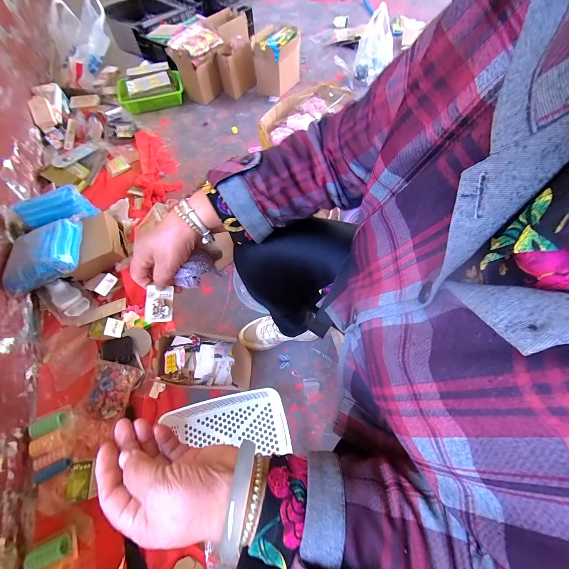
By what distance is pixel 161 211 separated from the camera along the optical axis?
1044mm

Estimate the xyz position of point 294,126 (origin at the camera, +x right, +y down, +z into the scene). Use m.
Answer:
(0.033, -0.542, 0.880)

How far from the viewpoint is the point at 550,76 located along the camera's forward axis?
11.1 cm

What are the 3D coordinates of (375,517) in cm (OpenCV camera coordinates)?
(6.9, 17.7, 19.2)

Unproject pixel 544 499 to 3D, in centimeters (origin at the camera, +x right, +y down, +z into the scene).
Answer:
(12.8, 10.6, 12.5)

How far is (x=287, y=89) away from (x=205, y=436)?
5.742ft

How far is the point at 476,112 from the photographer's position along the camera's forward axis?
0.16 m

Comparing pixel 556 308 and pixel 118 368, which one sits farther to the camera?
pixel 118 368

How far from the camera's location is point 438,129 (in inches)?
7.14

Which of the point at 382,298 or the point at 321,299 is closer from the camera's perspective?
the point at 382,298

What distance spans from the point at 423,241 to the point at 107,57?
2.31m

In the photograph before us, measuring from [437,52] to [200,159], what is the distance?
4.047 feet

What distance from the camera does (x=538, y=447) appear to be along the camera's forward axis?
5.19 inches

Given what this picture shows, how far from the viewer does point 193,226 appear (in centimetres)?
31.0

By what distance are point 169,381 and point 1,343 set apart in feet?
1.72

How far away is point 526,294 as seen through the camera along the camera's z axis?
0.12m

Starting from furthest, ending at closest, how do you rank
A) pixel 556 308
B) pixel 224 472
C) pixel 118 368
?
pixel 118 368, pixel 224 472, pixel 556 308

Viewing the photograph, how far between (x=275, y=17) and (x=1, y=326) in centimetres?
272.1

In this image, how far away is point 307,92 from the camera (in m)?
0.95

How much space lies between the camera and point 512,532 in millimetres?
138

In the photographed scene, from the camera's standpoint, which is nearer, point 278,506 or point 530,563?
point 530,563

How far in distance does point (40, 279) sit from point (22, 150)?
805 millimetres

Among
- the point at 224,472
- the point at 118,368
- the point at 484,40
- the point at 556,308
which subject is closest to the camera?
the point at 556,308
